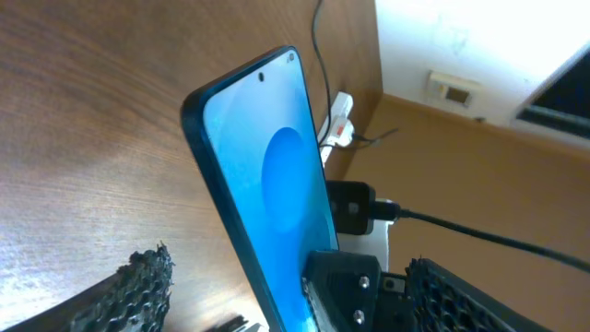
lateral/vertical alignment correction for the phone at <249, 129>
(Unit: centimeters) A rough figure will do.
Roughly 1 centimetre to the left and 4 centimetres up.

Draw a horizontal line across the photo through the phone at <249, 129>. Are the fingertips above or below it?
In the photo, the fingertips are below the phone at <249, 129>.

